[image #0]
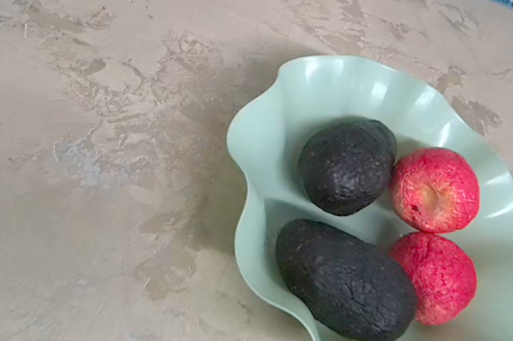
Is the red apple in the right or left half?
right

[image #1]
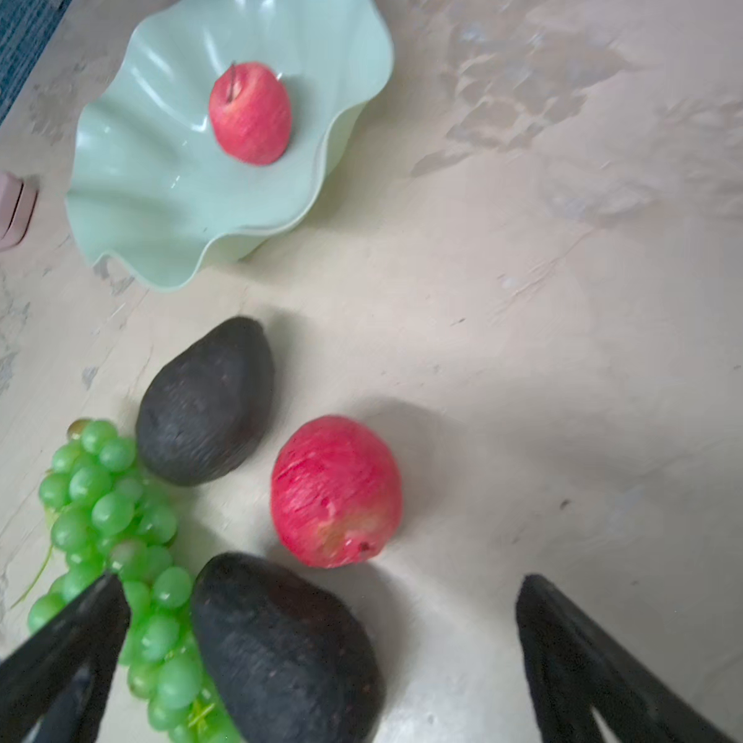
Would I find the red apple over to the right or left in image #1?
left

